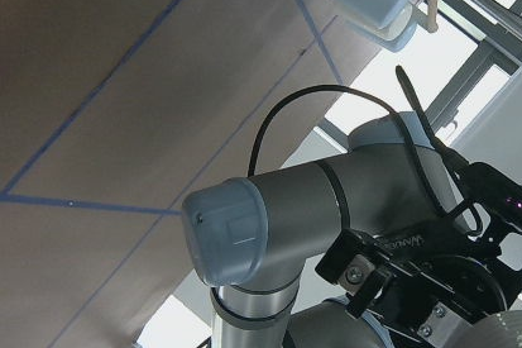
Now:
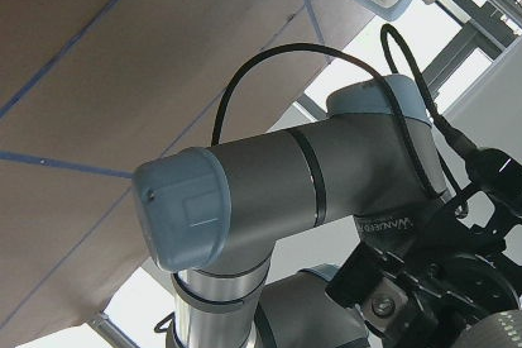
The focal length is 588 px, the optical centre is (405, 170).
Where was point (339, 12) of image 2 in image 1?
[349, 43]
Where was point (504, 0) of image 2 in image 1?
[514, 21]
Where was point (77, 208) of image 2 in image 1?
[106, 245]
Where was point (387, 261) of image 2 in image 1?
moved
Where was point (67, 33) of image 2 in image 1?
[89, 86]
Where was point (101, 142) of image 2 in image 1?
[126, 182]
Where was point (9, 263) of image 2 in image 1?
[44, 300]
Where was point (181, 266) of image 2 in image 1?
moved
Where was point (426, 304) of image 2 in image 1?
moved
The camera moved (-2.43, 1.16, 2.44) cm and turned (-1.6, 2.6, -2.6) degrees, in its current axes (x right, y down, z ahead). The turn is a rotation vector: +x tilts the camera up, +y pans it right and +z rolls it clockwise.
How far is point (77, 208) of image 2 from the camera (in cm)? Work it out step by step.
In image 1: (106, 245)
Lens distortion: small
With the camera's turn undone = (106, 245) rotated by (1.6, -2.6, 2.6) degrees = (70, 215)
Shift in x = 70 − 77 = -7 px, too small to triangulate
Depth ≈ 83.9 cm
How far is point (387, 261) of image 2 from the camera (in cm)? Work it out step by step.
In image 1: it moved, so can't triangulate
Depth ≈ 37.1 cm
